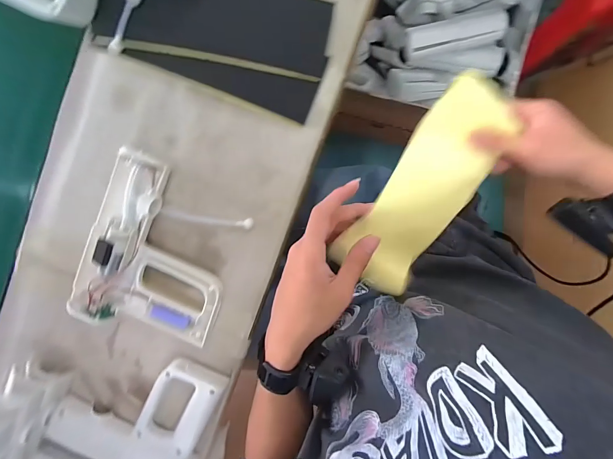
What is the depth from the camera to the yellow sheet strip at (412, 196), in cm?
34.4
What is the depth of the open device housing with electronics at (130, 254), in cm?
40.0
